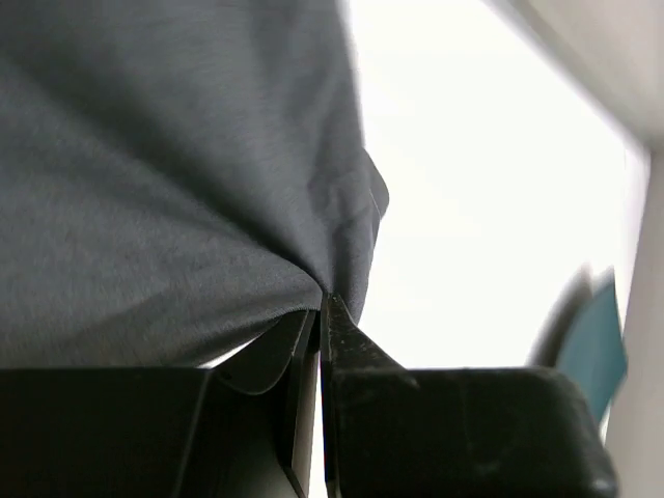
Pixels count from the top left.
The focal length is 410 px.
When the point at (553, 230) and the point at (445, 49) are compared by camera distance, the farther is the point at (553, 230).
The point at (526, 334) has a depth from the camera of 13.9 in.
From the point at (553, 230) to the point at (70, 304) it is 14.8 in.
The distance from the camera to the point at (263, 134) is 6.5 in.
The point at (522, 249) sits 12.9 in from the camera.
Of the point at (303, 197) and the point at (70, 304), the one farther from the camera is the point at (303, 197).
The vector from the point at (526, 334) to the point at (522, 249) has a length of 3.2 in.
